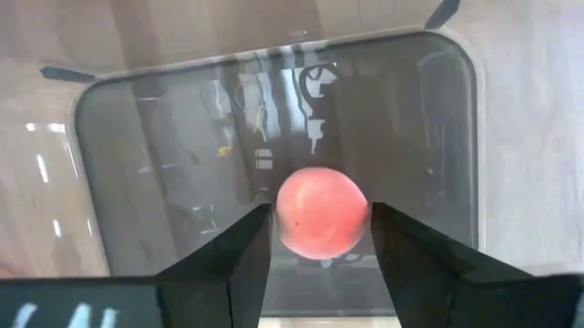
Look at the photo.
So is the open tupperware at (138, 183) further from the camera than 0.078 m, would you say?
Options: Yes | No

Yes

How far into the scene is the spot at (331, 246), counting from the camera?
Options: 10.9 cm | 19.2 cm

10.9 cm

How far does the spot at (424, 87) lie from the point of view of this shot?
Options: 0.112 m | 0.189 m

0.112 m

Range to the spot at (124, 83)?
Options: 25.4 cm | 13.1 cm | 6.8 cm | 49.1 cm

13.1 cm

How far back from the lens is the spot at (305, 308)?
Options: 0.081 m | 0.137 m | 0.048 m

0.137 m

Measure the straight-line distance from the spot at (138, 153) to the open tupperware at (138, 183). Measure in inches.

0.6 in

